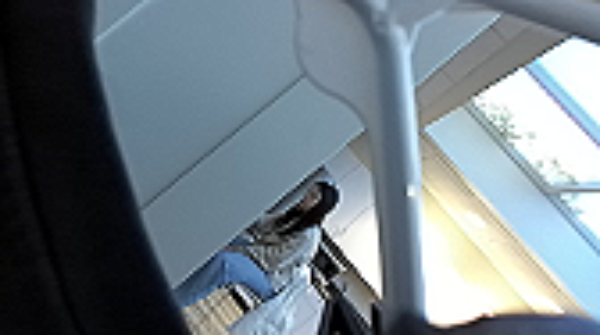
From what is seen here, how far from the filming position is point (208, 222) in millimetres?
417

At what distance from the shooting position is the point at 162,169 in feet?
1.31

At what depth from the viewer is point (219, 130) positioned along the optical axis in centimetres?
41.0

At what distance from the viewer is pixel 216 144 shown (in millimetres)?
408

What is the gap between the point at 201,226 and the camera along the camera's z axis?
415 millimetres

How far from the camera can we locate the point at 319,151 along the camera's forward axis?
0.43 m

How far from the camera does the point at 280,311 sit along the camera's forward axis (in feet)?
7.26

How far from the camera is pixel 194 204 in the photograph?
411mm

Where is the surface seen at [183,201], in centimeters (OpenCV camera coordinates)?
(-14.2, 3.2, 40.8)

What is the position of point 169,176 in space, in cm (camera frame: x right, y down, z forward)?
(-15.7, 0.0, 40.0)

